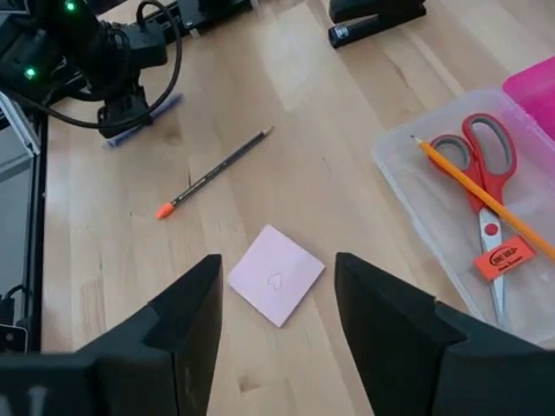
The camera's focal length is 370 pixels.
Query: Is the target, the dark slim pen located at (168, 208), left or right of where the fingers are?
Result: left
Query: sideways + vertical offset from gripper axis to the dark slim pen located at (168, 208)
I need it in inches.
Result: 4.2 in to the left / 4.3 in down
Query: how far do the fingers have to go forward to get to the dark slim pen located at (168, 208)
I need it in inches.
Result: 13.3 in
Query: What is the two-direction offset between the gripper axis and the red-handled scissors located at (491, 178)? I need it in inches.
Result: 8.6 in to the right / 1.6 in down
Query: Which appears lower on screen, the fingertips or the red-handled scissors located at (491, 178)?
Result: the fingertips
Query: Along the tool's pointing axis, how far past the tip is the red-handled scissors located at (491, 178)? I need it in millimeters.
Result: 234 mm
